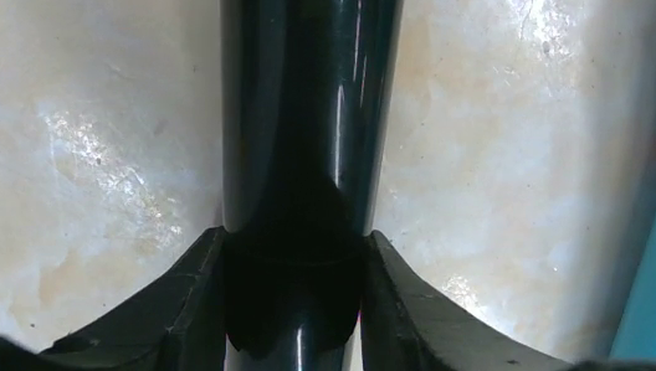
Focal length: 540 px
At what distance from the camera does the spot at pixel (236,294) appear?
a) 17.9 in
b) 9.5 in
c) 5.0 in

c)

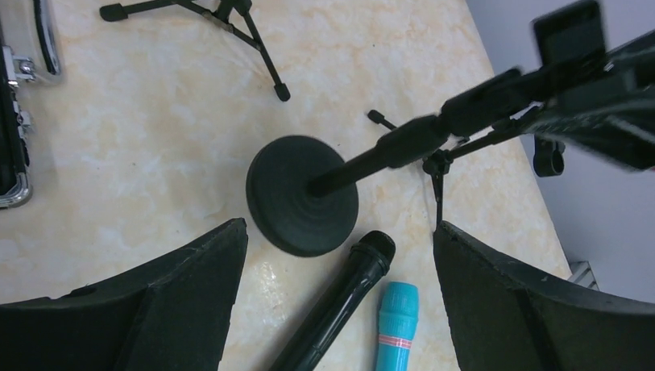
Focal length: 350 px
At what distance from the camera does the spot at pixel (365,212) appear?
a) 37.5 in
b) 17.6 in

b)

